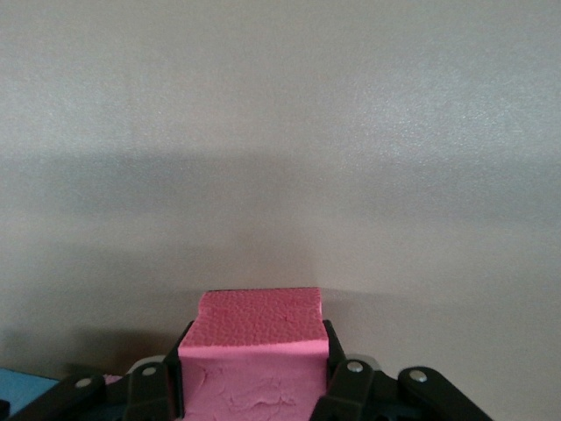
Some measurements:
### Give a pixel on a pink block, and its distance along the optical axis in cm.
(254, 364), 11.9 cm

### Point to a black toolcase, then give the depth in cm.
Not visible.

